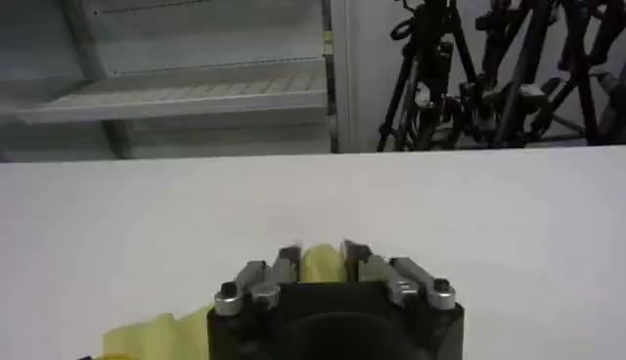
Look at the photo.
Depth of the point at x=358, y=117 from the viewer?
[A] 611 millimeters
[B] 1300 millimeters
[B] 1300 millimeters
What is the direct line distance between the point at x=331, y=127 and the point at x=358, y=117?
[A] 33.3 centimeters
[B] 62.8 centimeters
[B] 62.8 centimeters
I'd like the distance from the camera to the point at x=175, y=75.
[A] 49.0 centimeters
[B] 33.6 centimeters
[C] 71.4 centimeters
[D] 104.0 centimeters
[D] 104.0 centimeters
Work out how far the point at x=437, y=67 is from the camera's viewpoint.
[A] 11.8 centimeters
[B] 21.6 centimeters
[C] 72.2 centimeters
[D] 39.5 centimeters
[C] 72.2 centimeters
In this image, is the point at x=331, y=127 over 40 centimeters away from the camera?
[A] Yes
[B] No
[A] Yes
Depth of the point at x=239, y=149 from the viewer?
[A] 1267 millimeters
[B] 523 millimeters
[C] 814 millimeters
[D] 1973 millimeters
[A] 1267 millimeters
